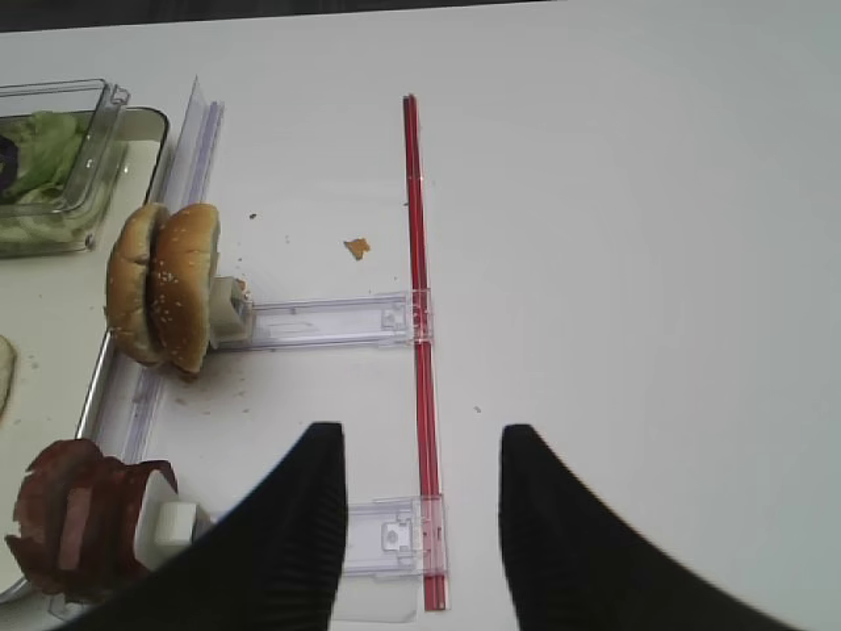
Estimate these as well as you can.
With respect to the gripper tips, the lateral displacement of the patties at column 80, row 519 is 143 millimetres to the left.
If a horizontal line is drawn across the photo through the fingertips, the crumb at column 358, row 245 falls above it.
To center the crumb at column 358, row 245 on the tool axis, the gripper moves 44 millimetres to the left and 57 millimetres down.
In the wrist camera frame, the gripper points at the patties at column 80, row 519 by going down.
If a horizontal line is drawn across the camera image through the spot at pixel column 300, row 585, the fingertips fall above it.
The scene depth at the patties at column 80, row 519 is 272 millimetres.
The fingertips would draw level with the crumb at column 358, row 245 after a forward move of 328 millimetres.
